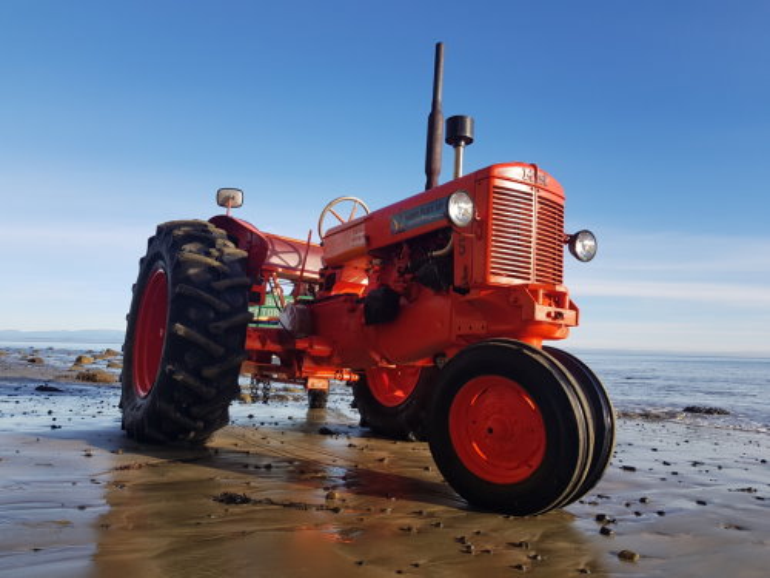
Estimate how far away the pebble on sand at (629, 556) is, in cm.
262.3
